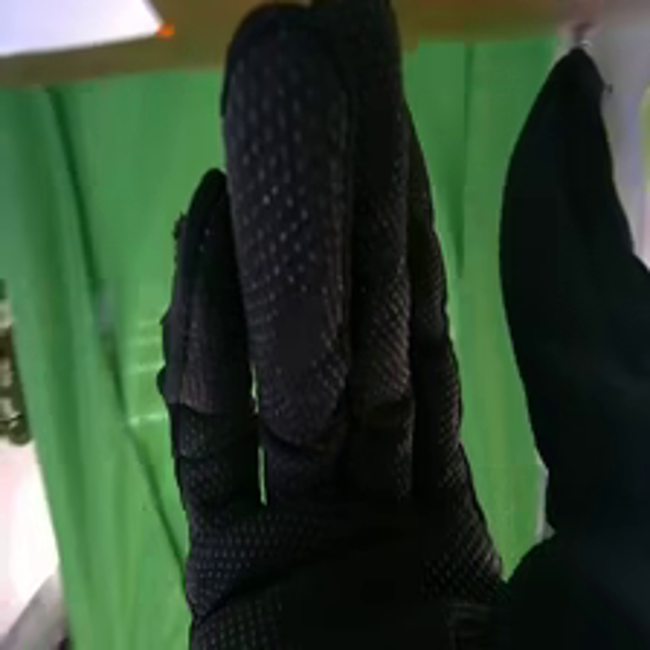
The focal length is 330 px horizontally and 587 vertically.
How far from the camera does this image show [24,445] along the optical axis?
2.533 meters

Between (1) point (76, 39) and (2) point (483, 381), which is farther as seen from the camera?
(2) point (483, 381)

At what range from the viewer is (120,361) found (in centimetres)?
116.1

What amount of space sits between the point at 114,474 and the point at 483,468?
137.3 centimetres

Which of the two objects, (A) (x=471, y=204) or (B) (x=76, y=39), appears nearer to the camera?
(B) (x=76, y=39)

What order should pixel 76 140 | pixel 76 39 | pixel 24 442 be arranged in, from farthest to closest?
pixel 24 442 → pixel 76 140 → pixel 76 39

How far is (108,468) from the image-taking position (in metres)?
1.178

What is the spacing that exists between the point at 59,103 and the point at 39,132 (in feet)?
0.265

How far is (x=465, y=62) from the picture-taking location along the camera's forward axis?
1115 mm

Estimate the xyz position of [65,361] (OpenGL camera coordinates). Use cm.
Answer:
(-92.3, -7.6, -114.1)

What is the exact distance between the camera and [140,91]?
1.100m

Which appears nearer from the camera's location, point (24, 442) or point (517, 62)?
point (517, 62)

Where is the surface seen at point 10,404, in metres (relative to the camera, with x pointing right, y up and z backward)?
(-2.313, -0.335, -2.368)

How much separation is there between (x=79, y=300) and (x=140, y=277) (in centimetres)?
20.9

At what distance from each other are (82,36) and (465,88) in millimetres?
1150

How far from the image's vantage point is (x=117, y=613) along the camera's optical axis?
1.263 m

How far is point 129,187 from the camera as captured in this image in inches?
44.36

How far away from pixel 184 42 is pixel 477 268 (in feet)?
3.676

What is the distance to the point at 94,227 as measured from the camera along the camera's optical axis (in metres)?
1.139

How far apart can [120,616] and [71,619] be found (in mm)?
172

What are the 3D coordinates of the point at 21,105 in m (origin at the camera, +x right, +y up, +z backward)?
(-0.971, 0.387, -1.033)

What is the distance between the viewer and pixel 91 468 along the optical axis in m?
1.173

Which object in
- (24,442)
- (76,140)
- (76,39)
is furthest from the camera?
(24,442)
